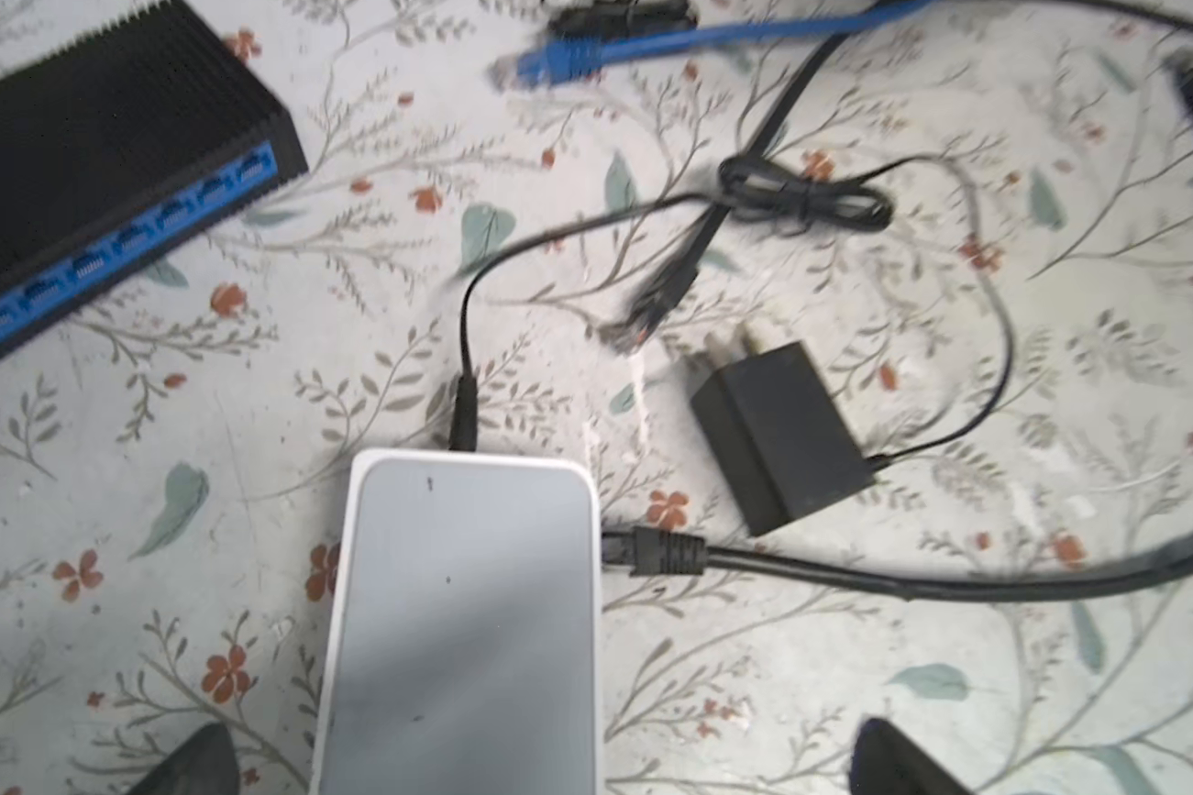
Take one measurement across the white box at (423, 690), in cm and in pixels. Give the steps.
Actual size ≈ 6.9 cm
Edges: (322, 690), (600, 690)
Size in the image = 600 - 322 = 278 px
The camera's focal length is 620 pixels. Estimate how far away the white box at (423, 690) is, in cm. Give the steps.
Distance = focal length · actual size / size in the image = 620 · 6.9 / 278 = 15.4 cm
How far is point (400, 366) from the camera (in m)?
0.207
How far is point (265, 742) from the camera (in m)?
0.164
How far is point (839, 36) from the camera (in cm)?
29.4
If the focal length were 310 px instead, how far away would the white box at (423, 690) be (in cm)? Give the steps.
Distance = focal length · actual size / size in the image = 310 · 6.9 / 278 = 7.7 cm
